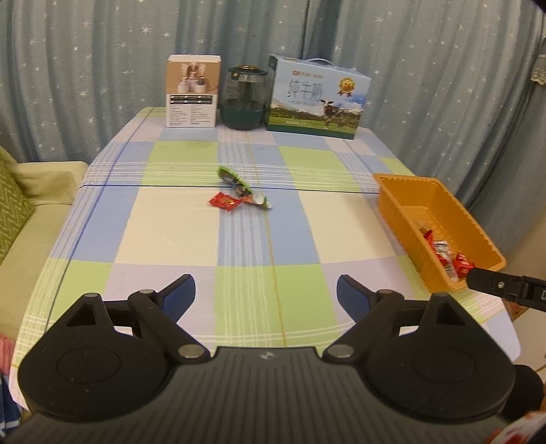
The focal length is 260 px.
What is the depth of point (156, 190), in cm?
42.7
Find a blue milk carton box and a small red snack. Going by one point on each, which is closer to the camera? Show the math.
Blue milk carton box: at (317, 98), depth ≈ 63.4 cm
Small red snack: at (224, 201), depth ≈ 41.3 cm
Comparison: 41.3 < 63.4
Closer to the camera: small red snack
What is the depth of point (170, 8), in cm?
55.2
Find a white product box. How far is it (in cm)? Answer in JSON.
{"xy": [192, 92], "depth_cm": 57.1}
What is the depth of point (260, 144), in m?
0.606
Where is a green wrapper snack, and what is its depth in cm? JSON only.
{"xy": [242, 187], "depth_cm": 43.1}
